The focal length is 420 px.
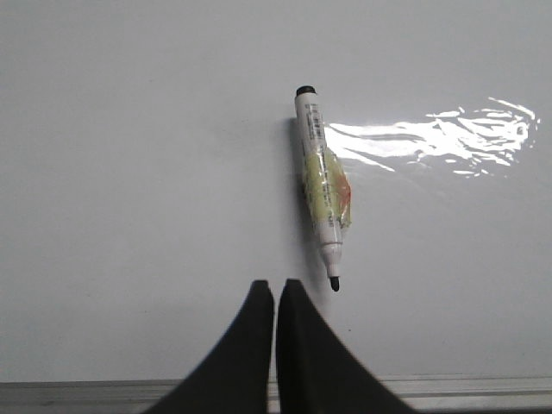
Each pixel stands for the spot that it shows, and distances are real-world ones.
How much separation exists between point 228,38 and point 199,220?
0.470ft

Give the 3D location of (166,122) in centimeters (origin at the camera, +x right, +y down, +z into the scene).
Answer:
(-7.6, -4.6, 29.5)

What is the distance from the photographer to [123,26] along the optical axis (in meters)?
0.322

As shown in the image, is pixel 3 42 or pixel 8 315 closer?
pixel 8 315

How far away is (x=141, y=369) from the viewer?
0.777ft

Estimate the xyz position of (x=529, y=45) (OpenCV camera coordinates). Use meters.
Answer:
(0.190, -0.109, 0.324)

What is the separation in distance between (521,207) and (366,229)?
103mm

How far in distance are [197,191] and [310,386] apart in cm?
21.9

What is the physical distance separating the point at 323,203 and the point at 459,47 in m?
0.175

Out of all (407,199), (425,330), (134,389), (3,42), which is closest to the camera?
(134,389)

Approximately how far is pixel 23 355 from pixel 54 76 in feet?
0.611

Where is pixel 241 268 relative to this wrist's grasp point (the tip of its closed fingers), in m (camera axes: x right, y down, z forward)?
(-0.021, 0.015, 0.143)

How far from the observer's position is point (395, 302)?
25.5 cm

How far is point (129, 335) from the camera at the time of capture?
243 mm

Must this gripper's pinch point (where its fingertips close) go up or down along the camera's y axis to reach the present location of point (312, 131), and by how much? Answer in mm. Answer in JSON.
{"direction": "up", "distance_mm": 69}

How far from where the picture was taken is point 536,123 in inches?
11.84

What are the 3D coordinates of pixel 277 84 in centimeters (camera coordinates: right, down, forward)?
(0.0, -7.6, 30.8)

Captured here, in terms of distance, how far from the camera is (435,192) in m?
0.281

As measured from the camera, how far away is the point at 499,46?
323mm

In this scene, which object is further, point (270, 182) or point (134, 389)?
point (270, 182)

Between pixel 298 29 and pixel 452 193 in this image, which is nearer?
pixel 452 193

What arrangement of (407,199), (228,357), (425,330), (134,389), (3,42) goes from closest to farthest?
(228,357) → (134,389) → (425,330) → (407,199) → (3,42)

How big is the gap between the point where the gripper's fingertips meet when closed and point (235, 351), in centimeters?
3.9

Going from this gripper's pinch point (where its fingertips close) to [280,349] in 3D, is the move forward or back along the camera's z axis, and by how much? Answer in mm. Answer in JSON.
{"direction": "back", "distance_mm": 18}

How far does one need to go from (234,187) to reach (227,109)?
0.060 meters

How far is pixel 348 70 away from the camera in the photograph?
1.029 ft

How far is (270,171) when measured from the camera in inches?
11.17
